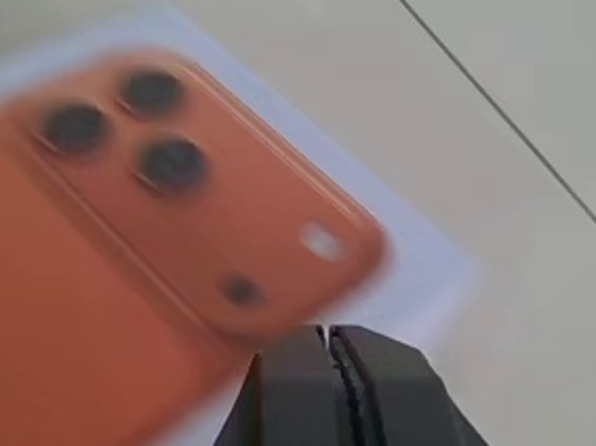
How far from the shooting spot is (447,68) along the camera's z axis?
281 mm

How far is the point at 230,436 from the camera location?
7.4 cm

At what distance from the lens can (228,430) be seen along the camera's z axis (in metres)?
0.07

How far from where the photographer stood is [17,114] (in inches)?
6.68

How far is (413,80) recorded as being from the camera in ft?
0.89

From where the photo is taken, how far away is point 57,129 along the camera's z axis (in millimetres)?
169

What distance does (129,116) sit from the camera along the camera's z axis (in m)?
0.18

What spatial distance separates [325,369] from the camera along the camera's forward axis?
80mm
